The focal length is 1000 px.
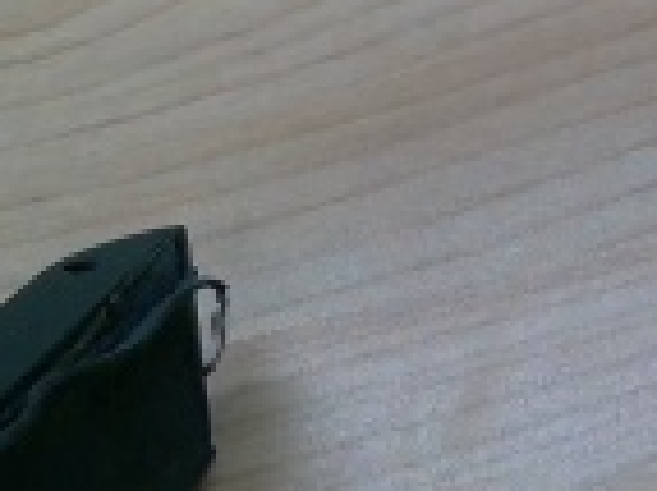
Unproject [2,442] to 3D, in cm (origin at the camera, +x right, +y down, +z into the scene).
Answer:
(-2.0, 1.2, 6.7)

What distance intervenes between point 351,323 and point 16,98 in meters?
0.052

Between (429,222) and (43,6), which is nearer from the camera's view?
(429,222)

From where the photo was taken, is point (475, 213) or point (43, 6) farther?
point (43, 6)

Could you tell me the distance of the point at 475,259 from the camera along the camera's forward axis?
111mm

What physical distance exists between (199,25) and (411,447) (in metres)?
0.061

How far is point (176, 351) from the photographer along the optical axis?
0.088 metres

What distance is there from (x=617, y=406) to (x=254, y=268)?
0.142 ft

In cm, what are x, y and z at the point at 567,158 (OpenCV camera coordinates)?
(2.8, -1.0, 11.4)

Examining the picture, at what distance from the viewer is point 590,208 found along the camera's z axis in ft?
0.364

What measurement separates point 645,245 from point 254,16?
5.8cm

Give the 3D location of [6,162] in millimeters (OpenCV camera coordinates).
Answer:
(-37, -10, 128)

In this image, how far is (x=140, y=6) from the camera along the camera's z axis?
135 millimetres

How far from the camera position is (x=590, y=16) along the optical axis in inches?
4.80

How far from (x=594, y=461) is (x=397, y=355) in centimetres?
2.4

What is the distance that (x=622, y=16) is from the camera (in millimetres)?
121

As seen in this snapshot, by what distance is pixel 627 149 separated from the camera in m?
0.113

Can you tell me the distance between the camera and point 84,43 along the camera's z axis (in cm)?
13.4

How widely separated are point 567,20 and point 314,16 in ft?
0.105

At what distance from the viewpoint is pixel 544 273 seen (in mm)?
109
